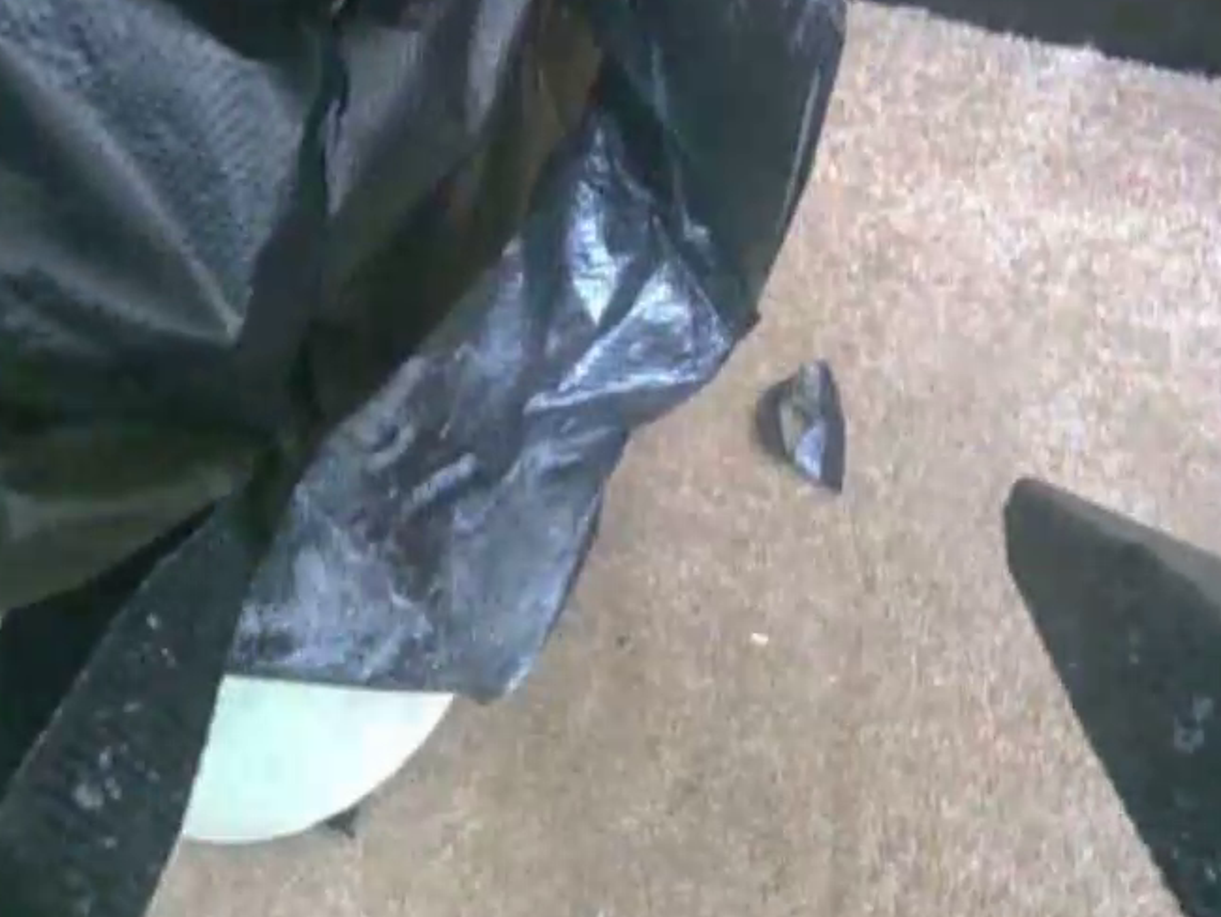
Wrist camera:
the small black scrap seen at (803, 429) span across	3.9 centimeters
